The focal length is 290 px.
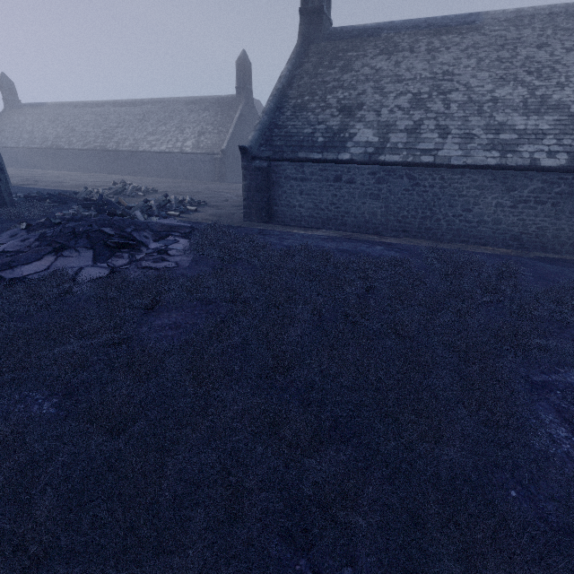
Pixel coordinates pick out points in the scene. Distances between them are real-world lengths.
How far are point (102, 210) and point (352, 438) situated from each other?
15.7 m

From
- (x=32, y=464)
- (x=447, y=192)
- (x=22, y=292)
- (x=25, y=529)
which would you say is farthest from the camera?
(x=447, y=192)

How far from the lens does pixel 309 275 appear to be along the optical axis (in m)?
6.71

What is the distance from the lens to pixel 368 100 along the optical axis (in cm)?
1243

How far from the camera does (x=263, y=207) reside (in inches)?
522

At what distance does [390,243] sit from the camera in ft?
36.2

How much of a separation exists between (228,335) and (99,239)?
6.54 m

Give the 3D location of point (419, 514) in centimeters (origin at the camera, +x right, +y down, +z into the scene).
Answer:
(114, 196, 247)

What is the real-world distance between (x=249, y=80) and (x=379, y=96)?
88.1ft

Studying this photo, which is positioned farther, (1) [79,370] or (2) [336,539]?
(1) [79,370]

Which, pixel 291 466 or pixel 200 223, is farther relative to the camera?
pixel 200 223

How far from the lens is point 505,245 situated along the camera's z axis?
1077cm

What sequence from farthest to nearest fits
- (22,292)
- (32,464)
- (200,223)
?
(200,223) > (22,292) > (32,464)

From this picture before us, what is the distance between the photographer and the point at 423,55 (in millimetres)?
12781

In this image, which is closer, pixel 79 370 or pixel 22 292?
pixel 79 370

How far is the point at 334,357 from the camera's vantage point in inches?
161

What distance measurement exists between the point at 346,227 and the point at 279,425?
10.7 meters

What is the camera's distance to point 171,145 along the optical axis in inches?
1277

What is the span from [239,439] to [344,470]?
1.06 m

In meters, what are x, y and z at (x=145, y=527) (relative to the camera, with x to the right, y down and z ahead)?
(-1.09, 1.85, 2.21)

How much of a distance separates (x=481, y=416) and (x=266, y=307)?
3649 mm

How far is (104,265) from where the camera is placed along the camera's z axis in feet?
24.7

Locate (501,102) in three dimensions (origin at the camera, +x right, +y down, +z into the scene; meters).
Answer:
(8.08, -6.93, 10.80)
